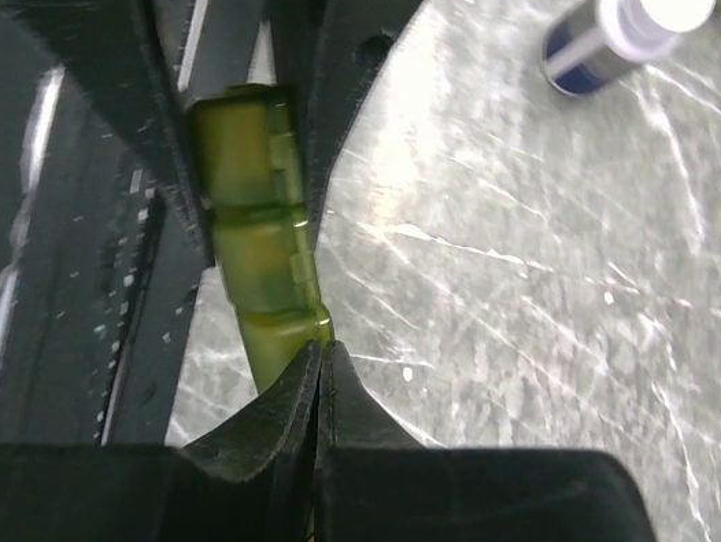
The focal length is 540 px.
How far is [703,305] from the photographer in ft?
1.21

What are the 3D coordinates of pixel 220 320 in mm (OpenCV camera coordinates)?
(-83, 29, 314)

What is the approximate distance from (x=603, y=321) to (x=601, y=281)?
0.086 feet

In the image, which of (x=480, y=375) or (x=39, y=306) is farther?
(x=480, y=375)

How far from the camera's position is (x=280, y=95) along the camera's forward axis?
131 mm

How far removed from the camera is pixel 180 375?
311mm

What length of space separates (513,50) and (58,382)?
0.34 m

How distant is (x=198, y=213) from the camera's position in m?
0.14

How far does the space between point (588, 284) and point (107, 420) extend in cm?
30.8

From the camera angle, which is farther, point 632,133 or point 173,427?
point 632,133

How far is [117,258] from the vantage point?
303 mm

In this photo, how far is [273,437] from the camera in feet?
0.26

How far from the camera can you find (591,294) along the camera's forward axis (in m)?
0.35

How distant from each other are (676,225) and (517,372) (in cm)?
14.6

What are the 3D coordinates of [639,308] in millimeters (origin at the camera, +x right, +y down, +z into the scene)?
(184, 25, 359)

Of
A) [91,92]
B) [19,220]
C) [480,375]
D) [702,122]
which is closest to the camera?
[91,92]

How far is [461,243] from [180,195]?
0.767ft

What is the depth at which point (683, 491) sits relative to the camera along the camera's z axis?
0.37m

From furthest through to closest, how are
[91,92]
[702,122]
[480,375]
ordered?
[702,122], [480,375], [91,92]

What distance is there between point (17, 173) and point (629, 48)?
33.5 centimetres

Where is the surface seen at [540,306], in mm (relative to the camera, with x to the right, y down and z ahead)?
(115, 23, 347)

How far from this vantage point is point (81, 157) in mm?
298
